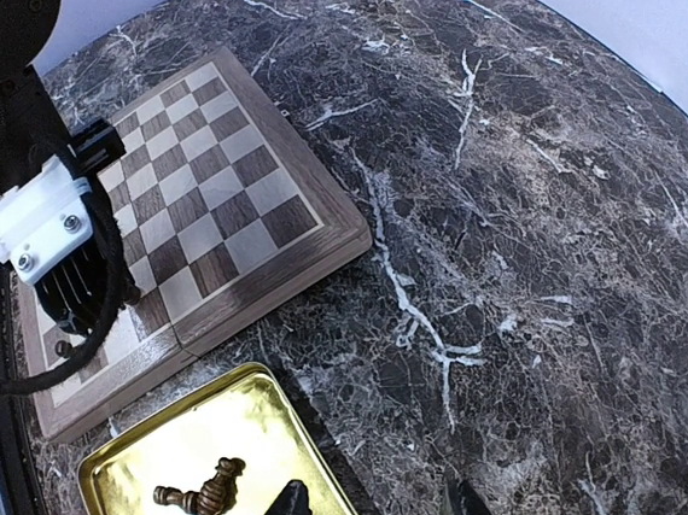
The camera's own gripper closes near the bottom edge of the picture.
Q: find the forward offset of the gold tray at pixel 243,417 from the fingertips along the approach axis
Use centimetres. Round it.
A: Looks like 12 cm.
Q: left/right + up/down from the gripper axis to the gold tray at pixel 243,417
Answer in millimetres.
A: To line the gripper up with the gold tray at pixel 243,417 in its own frame, it should move 85 mm left and 93 mm down.
